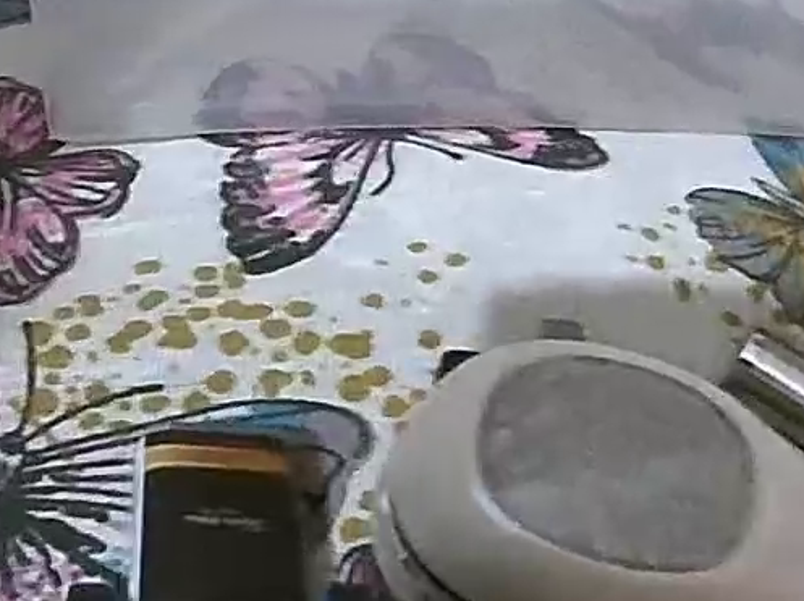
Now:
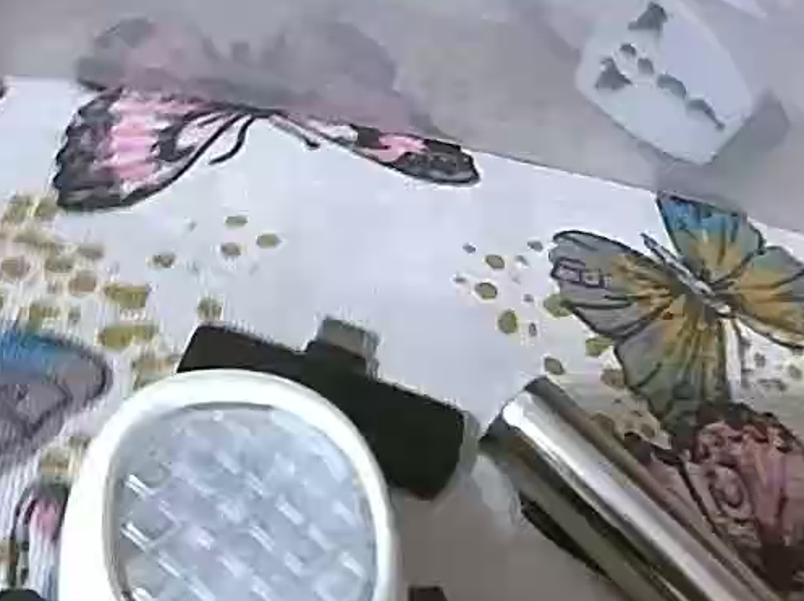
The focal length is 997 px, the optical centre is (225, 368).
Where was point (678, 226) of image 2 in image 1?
[778, 163]
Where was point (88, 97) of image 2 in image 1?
[227, 153]
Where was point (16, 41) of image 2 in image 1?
[126, 109]
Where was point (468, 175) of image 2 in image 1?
[597, 156]
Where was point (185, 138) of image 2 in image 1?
[338, 174]
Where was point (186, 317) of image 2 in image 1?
[414, 353]
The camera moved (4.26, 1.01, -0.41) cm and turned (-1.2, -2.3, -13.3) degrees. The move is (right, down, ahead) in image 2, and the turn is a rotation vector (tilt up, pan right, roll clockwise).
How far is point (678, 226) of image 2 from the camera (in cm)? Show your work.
In image 1: (778, 163)
Lens distortion: too large to triangulate
Depth by eye ≈ 19.1 cm
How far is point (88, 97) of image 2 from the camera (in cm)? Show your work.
In image 1: (227, 153)
Lens distortion: too large to triangulate
Depth by eye ≈ 18.4 cm
